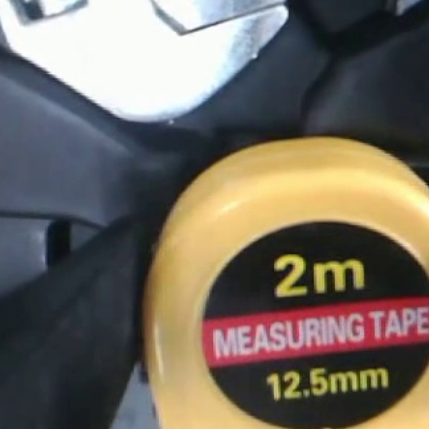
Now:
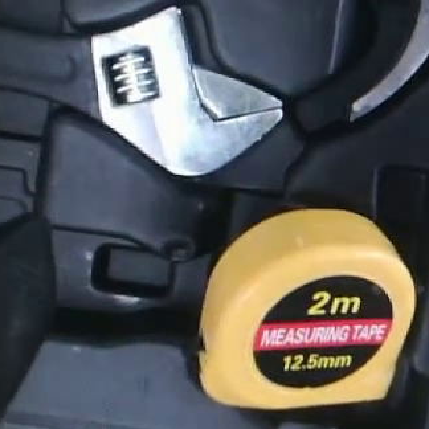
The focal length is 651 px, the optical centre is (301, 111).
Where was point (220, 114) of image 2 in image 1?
[188, 23]
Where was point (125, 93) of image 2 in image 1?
[36, 1]
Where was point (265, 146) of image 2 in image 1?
[266, 65]
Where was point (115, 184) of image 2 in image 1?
[44, 143]
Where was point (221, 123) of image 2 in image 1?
[192, 37]
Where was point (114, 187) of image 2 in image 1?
[43, 148]
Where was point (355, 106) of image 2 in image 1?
out of view
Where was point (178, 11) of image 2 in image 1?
out of view
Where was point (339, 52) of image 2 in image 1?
out of view
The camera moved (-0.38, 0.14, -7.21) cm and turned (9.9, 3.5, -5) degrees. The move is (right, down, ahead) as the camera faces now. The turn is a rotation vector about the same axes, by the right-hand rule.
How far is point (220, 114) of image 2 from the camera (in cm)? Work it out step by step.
In image 1: (188, 23)
Lens distortion: small
With the camera's turn undone = (188, 23) rotated by (-9.9, -3.5, 5) degrees = (151, 124)
Parallax in x = 151 - 220 = -69 px
Pixels from centre = 151 - 301 = -150 px
Depth = (focal length * move right - pixels from centre * move ahead) / parallax = (651 * (-0.38) - (-150) * (-7.21)) / (-69) = (-247.38 - 1081.5) / (-69) = -1328.88 / (-69) = 19.3 cm
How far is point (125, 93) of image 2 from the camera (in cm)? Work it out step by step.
In image 1: (36, 1)
Lens distortion: small
With the camera's turn undone = (36, 1) rotated by (-9.9, -3.5, 5) degrees = (-1, 88)
Parallax in x = -1 - 125 = -126 px
Pixels from centre = -1 - 301 = -302 px
Depth = (focal length * move right - pixels from centre * move ahead) / parallax = (651 * (-0.38) - (-302) * (-7.21)) / (-126) = (-247.38 - 2177.42) / (-126) = -2424.8 / (-126) = 19.2 cm
